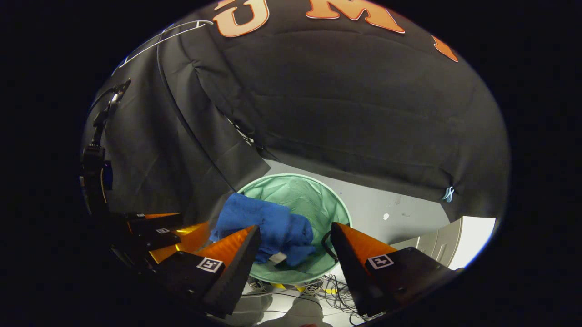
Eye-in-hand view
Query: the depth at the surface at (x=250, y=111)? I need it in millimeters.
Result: 767
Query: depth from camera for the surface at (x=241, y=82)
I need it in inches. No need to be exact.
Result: 24
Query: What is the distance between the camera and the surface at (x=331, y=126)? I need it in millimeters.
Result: 649
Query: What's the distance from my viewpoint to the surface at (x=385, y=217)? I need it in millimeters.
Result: 644
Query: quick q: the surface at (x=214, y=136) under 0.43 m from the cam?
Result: no
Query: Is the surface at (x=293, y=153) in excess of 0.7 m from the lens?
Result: yes
